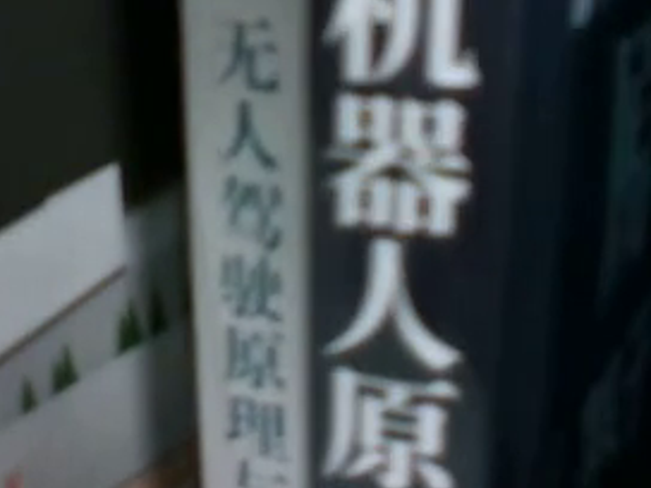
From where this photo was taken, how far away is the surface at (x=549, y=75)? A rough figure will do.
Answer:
The camera sees the surface at (x=549, y=75) at a depth of 4 in.
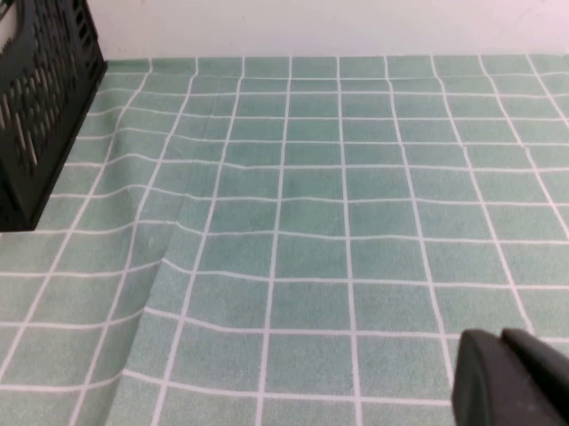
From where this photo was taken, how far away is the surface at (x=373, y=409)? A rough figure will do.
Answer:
The camera sees the surface at (x=373, y=409) at a depth of 11 in.
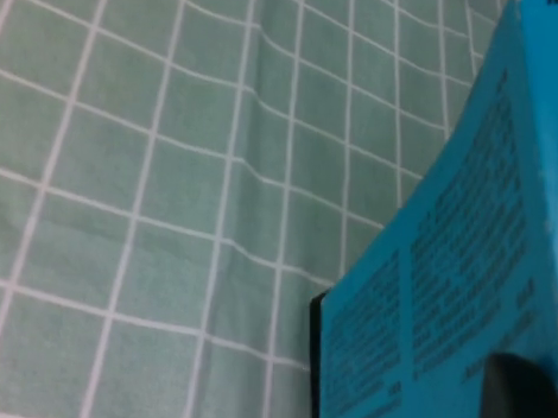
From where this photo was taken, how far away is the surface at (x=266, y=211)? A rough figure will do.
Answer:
The camera sees the surface at (x=266, y=211) at a depth of 14 in.
